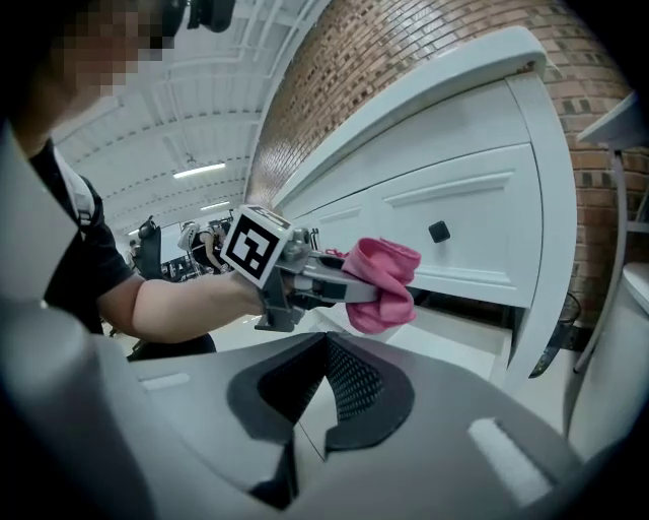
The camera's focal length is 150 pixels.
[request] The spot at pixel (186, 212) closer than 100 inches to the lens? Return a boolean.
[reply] false
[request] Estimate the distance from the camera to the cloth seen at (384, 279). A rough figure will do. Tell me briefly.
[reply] Roughly 6 inches.
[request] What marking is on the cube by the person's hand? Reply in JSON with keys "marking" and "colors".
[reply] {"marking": "square fiducial marker", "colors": ["black", "white"]}
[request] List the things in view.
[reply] A person with a hand-held gripper, a pink cloth, a white cabinet with an open drawer, a brick wall, ceiling lights and the camera's own gripper are in view.
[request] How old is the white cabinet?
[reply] Can't tell from the photo.
